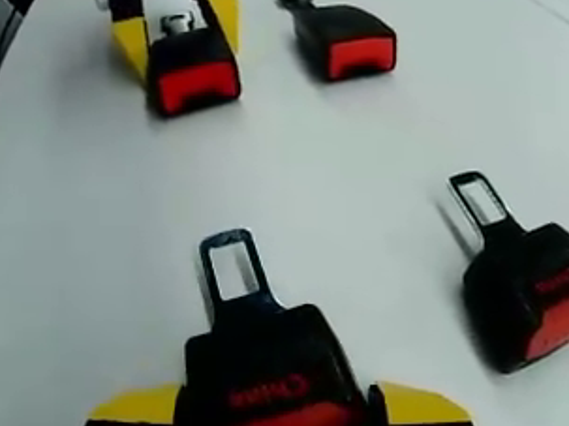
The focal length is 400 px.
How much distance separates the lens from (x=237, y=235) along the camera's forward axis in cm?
16.5

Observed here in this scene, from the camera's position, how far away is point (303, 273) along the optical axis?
159mm

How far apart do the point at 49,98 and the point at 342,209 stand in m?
0.236

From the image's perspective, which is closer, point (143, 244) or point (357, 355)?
point (357, 355)

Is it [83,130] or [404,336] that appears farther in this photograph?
[83,130]

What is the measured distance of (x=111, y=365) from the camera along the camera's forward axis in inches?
5.31

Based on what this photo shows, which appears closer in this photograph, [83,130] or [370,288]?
[370,288]

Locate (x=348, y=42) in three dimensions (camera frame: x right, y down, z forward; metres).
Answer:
(0.039, -0.102, 0.220)

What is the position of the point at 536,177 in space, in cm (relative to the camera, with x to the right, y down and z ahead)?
(13.9, -2.0, 18.8)

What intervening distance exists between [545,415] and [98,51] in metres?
0.386

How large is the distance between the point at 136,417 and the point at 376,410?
61mm

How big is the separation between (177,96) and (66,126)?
0.086 m

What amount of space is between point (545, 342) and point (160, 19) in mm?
360

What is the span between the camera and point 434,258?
16.0 cm

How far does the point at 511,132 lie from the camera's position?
0.692 feet

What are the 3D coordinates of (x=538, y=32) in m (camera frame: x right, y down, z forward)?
(0.254, -0.178, 0.307)

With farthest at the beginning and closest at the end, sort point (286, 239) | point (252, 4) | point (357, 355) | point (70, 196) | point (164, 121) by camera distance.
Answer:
point (252, 4) → point (164, 121) → point (70, 196) → point (286, 239) → point (357, 355)

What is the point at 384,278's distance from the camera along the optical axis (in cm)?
15.6

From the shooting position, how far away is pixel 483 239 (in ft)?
0.479

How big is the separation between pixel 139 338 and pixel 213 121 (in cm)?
13.1

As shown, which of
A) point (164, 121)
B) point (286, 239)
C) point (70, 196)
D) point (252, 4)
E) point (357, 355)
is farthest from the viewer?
point (252, 4)

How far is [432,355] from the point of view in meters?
0.134

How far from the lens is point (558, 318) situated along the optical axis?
111mm
